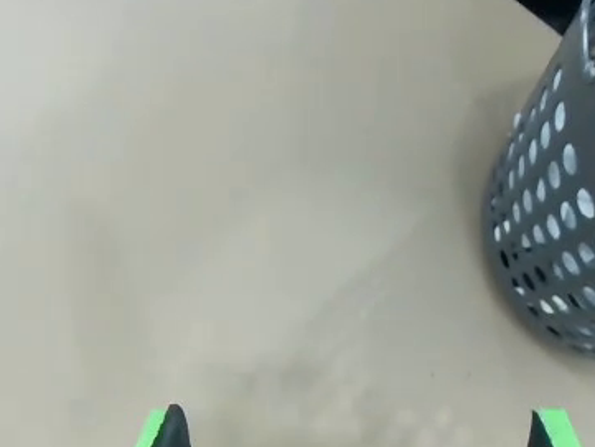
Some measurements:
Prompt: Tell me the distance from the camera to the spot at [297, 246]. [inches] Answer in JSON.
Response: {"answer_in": 16.4}

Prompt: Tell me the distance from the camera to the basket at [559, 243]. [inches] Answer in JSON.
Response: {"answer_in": 11.6}

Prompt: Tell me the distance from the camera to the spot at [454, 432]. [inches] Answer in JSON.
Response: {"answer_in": 15.3}

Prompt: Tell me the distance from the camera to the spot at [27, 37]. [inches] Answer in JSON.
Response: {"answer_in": 17.6}

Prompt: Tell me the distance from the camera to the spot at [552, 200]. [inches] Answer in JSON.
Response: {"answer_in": 11.4}

